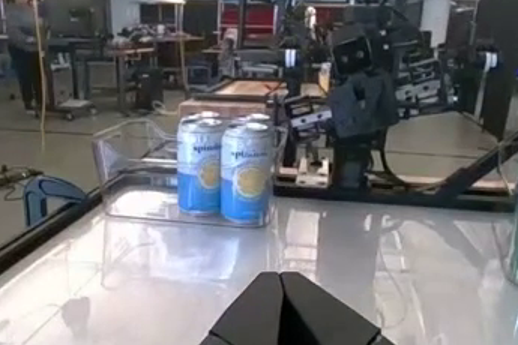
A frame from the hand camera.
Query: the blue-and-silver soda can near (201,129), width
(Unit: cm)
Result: 5.8 centimeters
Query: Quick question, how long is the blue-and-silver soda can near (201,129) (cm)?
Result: 12.7 centimeters
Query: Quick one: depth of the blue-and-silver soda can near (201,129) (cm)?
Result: 63.0 centimeters
